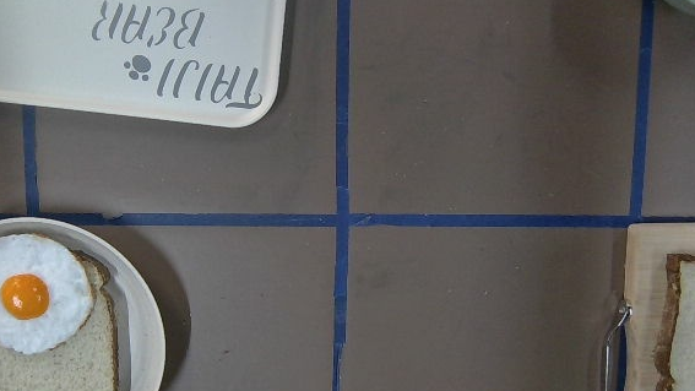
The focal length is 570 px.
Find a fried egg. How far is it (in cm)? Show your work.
Position in the image: (30, 291)
Edge pixels: (1, 236), (56, 345)
Size in the image = √((56 − 1)² + (345 − 236)²) = 122 px
Real size ≈ 9.2 cm
Depth = focal length × real size / size in the image = 570 × 9.2 / 122 = 43.0 cm
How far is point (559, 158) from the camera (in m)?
0.453
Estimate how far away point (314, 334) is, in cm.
46.6
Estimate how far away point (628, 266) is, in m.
0.459
